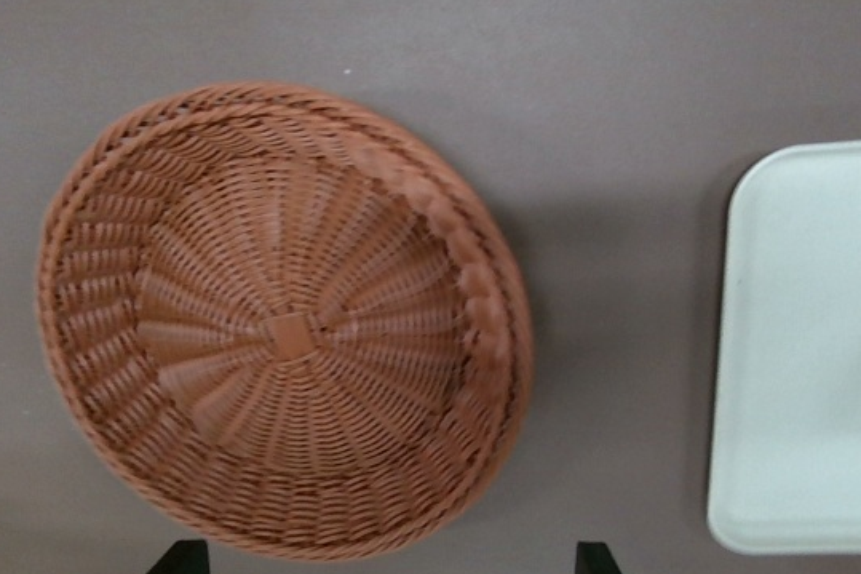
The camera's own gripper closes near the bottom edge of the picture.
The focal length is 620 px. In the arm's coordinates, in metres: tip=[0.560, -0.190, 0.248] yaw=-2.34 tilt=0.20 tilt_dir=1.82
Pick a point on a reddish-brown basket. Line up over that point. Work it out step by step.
Reddish-brown basket: at (272, 342)
Going straight down, the gripper lands at: (459, 313)
Error right in the image ≈ -0.121 m
Error up in the image ≈ -0.021 m
Image right, in the arm's axes = (cos(yaw), sin(yaw)) = (cos(-2.34), sin(-2.34)) = (-0.696, -0.718)
Image up, in the arm's axes = (-sin(yaw), cos(yaw)) = (0.718, -0.696)
Move = error right × image right + error up × image up = -0.121 × (-0.696, -0.718) + (-0.021) × (0.718, -0.696) = (0.069, 0.101) m
New position = tip + move = (0.560, -0.190) + (0.069, 0.101) = (0.629, -0.089) m
Distance to move = √(0.069² + 0.101²) = 0.122 m
Lined up before the move (within 0.02 m)? 0.122 ≥ 0.02, so no
